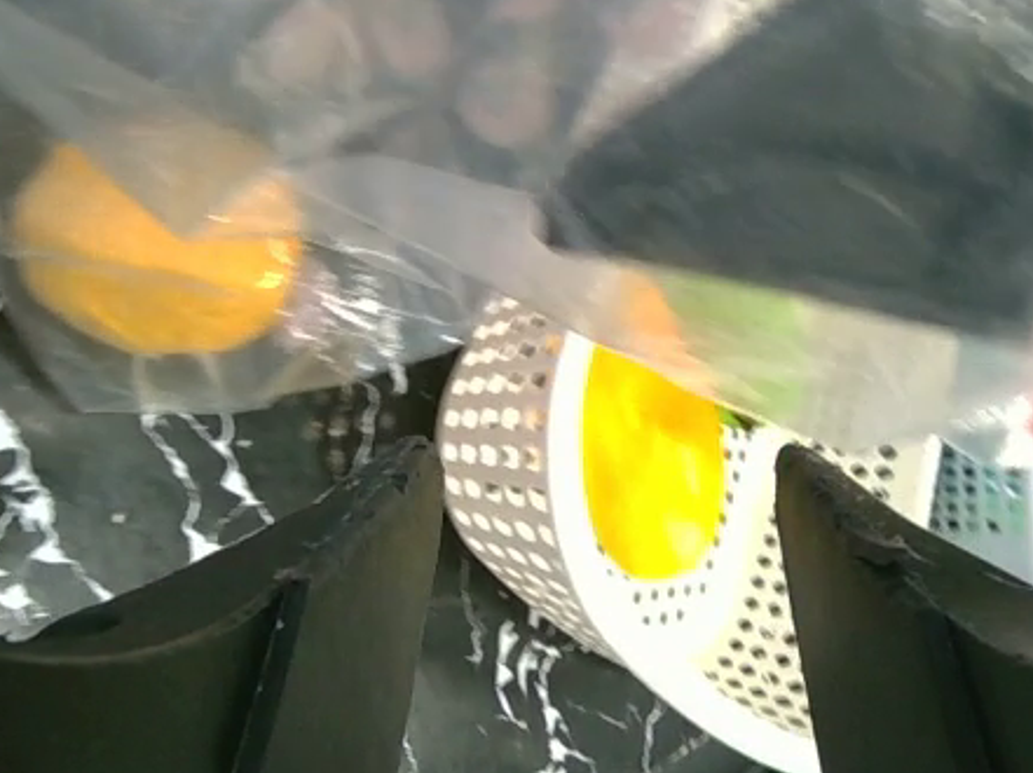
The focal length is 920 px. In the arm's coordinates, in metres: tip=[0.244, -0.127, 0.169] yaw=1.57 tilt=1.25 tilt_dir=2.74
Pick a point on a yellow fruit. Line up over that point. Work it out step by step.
Yellow fruit: pixel (148, 291)
Where the gripper would land: (171, 472)
Offset right in the picture ≈ -0.026 m
Offset up in the picture ≈ 0.041 m
Picture right, in the arm's axes = (cos(yaw), sin(yaw)) = (cos(1.57), sin(1.57)) = (0.001, 1.000)
Picture up, in the arm's axes = (-sin(yaw), cos(yaw)) = (-1.000, 0.001)
Move = offset right · picture right + offset up · picture up = -0.026 · (0.001, 1.000) + 0.041 · (-1.000, 0.001) = (-0.041, -0.026) m
Target = tip + move = (0.244, -0.127) + (-0.041, -0.026) = (0.203, -0.153) m
Length of the move = √((-0.041)² + (-0.026)²) = 0.049 m
Lined up before moving (within 0.02 m)? 0.049 ≥ 0.02, so no
